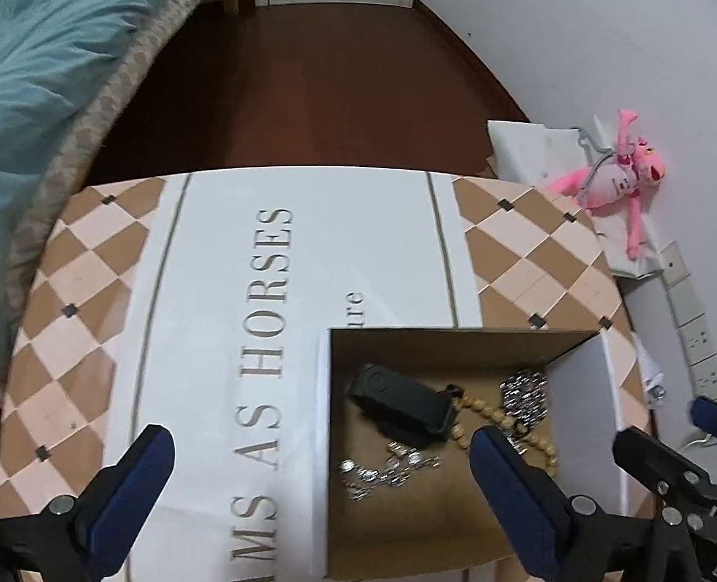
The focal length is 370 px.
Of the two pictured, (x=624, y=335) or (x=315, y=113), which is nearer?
(x=624, y=335)

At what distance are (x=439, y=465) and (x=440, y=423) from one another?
0.170 ft

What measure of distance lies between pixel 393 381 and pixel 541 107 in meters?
1.202

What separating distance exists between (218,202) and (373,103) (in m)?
1.030

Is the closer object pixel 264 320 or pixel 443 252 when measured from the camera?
pixel 264 320

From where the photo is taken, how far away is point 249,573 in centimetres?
16.7

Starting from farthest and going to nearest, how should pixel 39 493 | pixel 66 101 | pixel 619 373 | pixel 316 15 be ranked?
pixel 316 15, pixel 66 101, pixel 619 373, pixel 39 493

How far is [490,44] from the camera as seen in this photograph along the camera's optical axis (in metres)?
1.178

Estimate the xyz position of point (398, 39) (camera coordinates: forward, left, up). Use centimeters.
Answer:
(146.2, -22.5, 122.3)

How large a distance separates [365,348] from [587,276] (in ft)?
0.816

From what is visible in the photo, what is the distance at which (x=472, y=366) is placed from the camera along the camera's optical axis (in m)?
0.233

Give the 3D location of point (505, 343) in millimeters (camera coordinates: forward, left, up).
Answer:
(202, -87, -29)

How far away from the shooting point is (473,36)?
4.205 ft

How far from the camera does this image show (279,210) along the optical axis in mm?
296

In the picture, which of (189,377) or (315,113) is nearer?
(189,377)

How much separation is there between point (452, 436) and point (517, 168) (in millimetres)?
713

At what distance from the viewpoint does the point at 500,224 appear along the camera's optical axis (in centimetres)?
31.7

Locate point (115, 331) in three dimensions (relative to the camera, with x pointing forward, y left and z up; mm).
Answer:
(230, 181, -27)

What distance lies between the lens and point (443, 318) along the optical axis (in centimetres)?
26.5

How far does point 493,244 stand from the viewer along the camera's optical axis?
1.001 ft

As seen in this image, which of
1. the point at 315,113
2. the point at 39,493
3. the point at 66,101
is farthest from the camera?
the point at 315,113

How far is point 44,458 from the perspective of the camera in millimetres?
173

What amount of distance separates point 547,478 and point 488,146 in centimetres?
122.0
